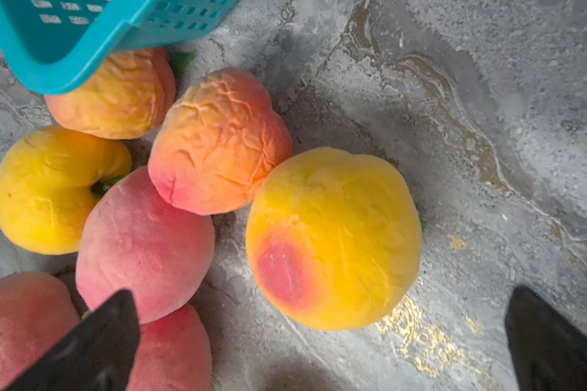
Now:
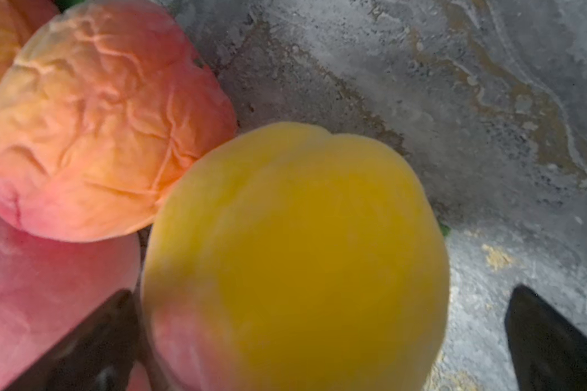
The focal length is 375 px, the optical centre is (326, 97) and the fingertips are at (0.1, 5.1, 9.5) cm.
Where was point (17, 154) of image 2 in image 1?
[181, 154]
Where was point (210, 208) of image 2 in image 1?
[293, 188]
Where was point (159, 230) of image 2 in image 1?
[263, 198]
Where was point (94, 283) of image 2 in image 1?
[195, 247]
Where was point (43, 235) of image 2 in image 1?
[181, 207]
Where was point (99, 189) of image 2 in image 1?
[222, 178]
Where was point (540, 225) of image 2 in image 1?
[482, 220]
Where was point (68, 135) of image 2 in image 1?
[211, 145]
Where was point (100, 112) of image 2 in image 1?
[229, 134]
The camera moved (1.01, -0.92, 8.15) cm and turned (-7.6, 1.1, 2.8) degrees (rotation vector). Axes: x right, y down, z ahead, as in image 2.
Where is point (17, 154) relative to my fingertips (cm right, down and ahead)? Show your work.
In image 1: (181, 154)
Lens distortion: small
With the camera's turn undone = (181, 154) rotated by (7.6, -1.1, -2.8) degrees = (176, 111)
Disparity in x = 176 - 17 = 159 px
Pixels from centre = 176 - 326 = -150 px
Depth = (focal length · move right - pixels from centre · move ahead) / disparity = (375 · 1.01 - (-150) · 8.15) / 159 = (378.75 - (-1222.5)) / 159 = 1601.25 / 159 = 10.1 cm
Right of the camera = (x - centre x) · depth / focal length = (17 - 326) · 10.1 / 375 = -8.3 cm
Down from the camera = (y - centre y) · depth / focal length = (154 - 97) · 10.1 / 375 = 1.5 cm
From the fingertips = (right, down, depth) - fingertips = (-8.3, 1.5, 10.1) - (0.1, 5.1, 9.5) = (-8.4, -3.6, 0.6) cm
Between the fingers? no
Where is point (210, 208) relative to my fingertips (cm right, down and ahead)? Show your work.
In image 1: (293, 188)
Lens distortion: small
With the camera's turn undone = (293, 188) rotated by (7.6, -1.1, -2.8) degrees = (290, 138)
Disparity in x = 290 - 210 = 80 px
Pixels from centre = 290 - 326 = -36 px
Depth = (focal length · move right - pixels from centre · move ahead) / disparity = (375 · 1.01 - (-36) · 8.15) / 80 = (378.75 - (-293.4)) / 80 = 672.15 / 80 = 8.4 cm
Right of the camera ≈ -2.6 cm
Down from the camera ≈ 2.3 cm
From the fingertips = (right, down, depth) - fingertips = (-2.6, 2.3, 8.4) - (0.1, 5.1, 9.5) = (-2.7, -2.8, -1.1) cm
Between the fingers? no
